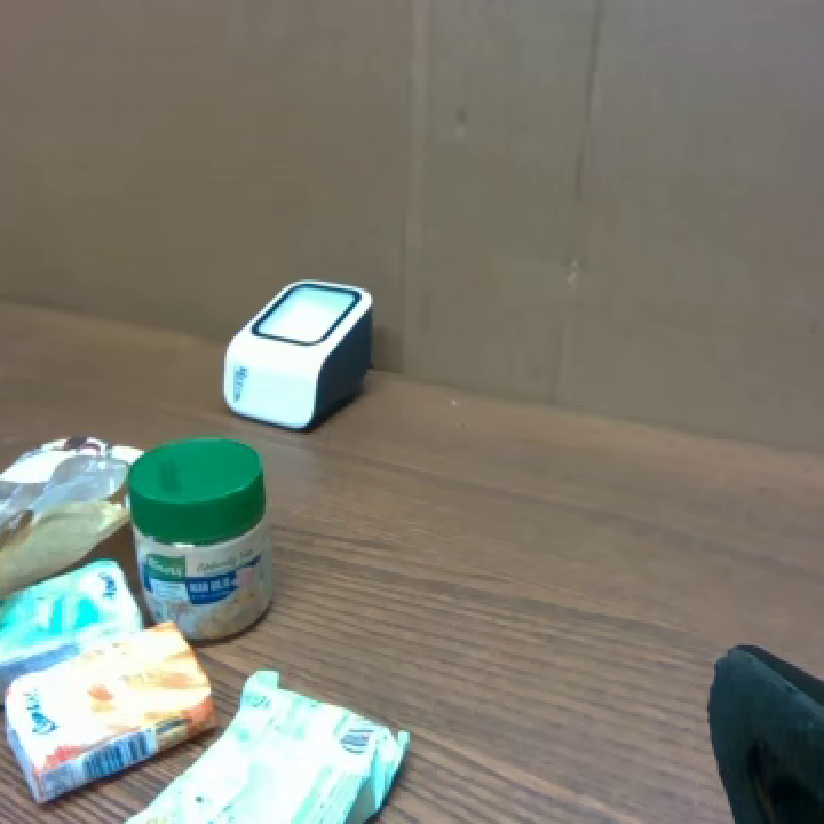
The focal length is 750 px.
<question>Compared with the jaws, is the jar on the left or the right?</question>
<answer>left</answer>
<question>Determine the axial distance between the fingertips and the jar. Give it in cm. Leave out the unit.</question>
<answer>22.3</answer>
